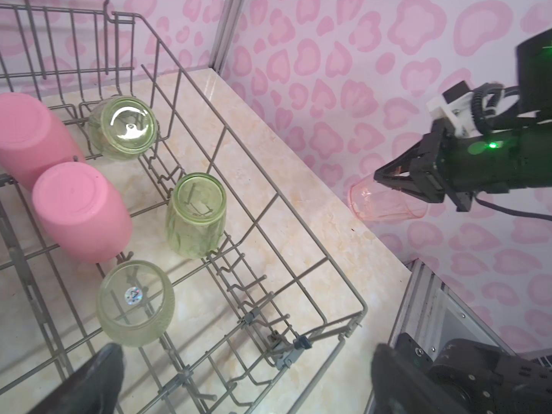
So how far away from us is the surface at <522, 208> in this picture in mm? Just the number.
538
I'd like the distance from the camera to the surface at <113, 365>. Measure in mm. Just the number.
81
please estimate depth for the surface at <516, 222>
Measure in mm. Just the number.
553
